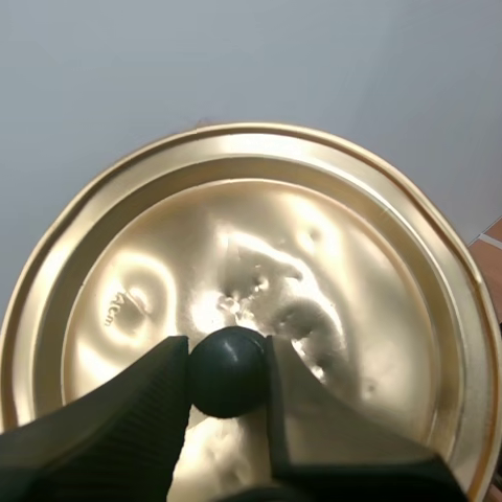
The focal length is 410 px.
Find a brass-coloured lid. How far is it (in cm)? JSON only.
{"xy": [347, 263], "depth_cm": 14.2}
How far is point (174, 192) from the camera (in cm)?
15.0
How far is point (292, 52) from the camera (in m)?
0.354
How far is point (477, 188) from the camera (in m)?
0.590
